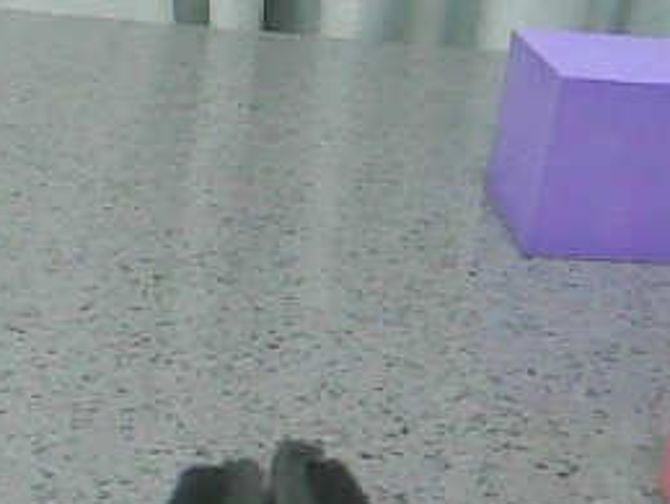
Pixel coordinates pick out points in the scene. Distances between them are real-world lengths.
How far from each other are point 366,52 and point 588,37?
0.665 feet

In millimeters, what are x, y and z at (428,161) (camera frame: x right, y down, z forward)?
(35, -34, 485)

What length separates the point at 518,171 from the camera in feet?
1.391

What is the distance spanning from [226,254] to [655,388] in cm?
13.0

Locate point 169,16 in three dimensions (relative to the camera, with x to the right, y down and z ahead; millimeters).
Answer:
(-84, -120, 641)

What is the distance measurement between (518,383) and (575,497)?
0.051 m

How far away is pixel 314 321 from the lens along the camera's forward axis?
0.349m

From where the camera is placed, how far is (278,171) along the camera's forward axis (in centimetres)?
45.5

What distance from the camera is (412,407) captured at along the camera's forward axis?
31.2 cm

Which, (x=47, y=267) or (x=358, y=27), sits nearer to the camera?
(x=47, y=267)

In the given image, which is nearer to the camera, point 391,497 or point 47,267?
point 391,497

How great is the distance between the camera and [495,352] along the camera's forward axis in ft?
1.126

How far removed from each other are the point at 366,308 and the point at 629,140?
0.333ft

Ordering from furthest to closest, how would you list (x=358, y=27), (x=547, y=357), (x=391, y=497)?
(x=358, y=27)
(x=547, y=357)
(x=391, y=497)

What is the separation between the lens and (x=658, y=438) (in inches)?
12.27

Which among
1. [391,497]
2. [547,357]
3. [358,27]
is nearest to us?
[391,497]

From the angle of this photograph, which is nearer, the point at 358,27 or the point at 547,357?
the point at 547,357

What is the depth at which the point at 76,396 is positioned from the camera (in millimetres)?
297

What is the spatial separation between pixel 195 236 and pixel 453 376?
105mm

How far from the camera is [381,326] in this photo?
1.148ft

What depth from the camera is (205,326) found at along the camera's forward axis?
0.338m

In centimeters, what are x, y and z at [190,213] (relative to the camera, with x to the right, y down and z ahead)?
(-4.7, -1.3, 41.1)

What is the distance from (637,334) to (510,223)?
0.240ft
